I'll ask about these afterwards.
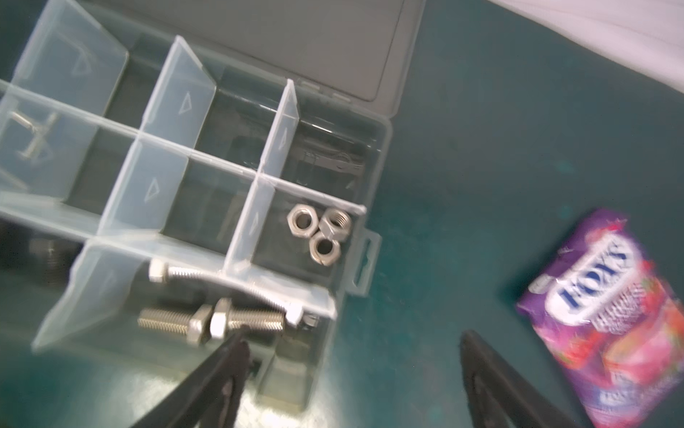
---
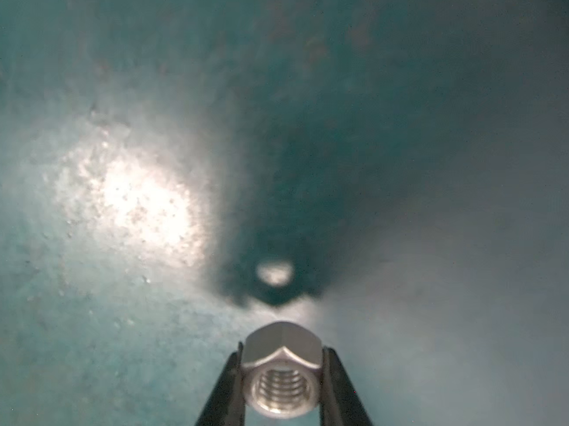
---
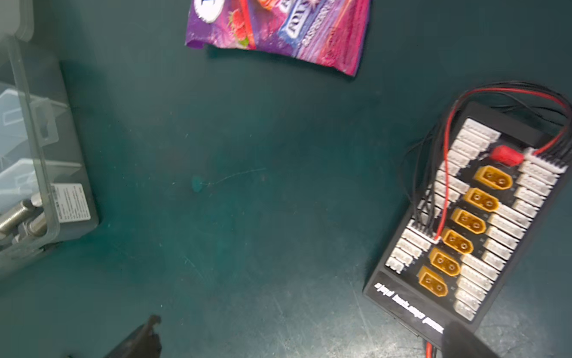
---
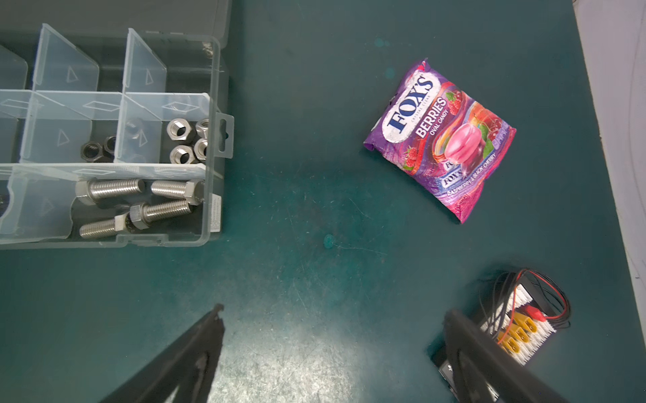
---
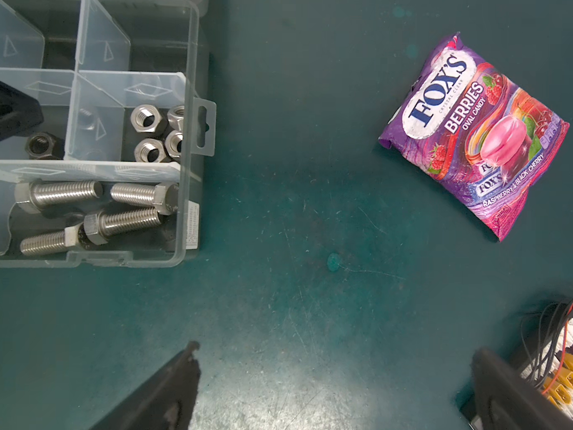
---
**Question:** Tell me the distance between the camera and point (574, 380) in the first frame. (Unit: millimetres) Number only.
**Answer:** 208

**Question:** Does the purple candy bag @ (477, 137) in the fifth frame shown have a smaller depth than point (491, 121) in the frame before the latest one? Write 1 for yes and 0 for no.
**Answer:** 1

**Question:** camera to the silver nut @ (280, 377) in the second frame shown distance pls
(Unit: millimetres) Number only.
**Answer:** 95

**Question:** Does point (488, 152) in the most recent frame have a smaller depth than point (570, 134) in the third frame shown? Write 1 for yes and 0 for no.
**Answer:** 0

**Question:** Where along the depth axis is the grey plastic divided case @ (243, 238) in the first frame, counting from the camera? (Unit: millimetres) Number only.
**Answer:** 166

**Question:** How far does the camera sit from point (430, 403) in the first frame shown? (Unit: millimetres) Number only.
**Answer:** 213

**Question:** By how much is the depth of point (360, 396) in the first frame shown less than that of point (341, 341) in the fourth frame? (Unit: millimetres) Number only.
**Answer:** 36

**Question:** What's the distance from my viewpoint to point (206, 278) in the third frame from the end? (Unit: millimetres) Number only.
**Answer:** 260

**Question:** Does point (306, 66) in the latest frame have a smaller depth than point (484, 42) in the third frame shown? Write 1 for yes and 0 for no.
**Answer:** 0

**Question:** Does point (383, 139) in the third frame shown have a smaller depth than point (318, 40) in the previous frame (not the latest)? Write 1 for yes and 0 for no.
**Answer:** 1

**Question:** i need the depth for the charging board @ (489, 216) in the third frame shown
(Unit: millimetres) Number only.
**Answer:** 170

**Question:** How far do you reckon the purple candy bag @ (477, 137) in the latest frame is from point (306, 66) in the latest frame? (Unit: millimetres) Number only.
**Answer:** 174

